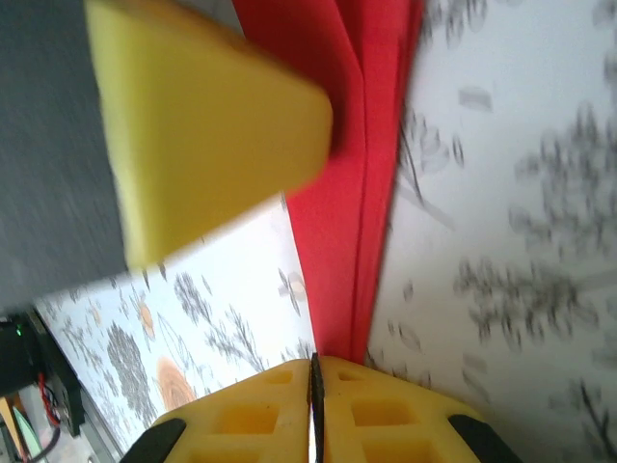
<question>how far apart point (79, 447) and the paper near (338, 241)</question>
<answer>About 0.412 meters apart.</answer>
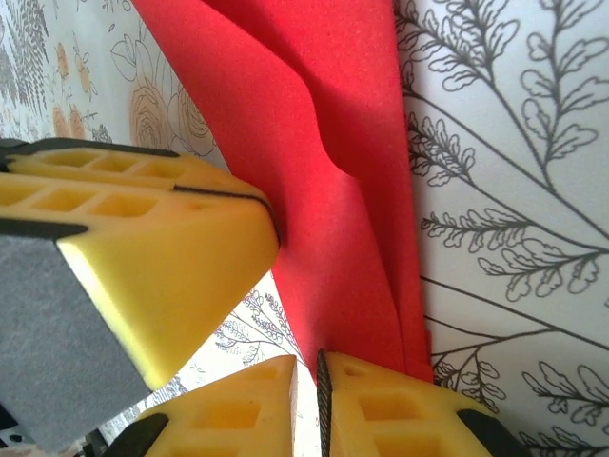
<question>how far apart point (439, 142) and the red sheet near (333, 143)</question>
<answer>About 0.020 meters apart.</answer>
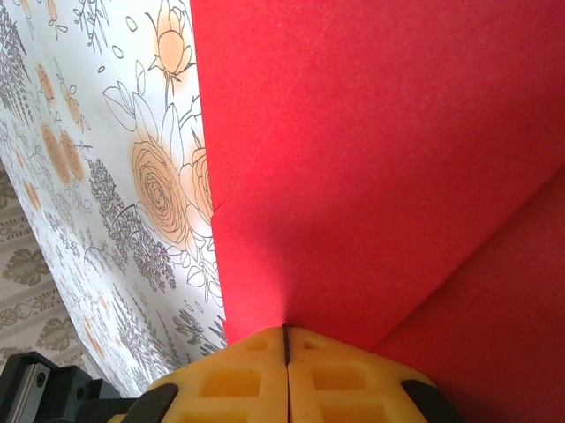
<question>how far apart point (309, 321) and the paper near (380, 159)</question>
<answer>About 0.046 meters apart.</answer>
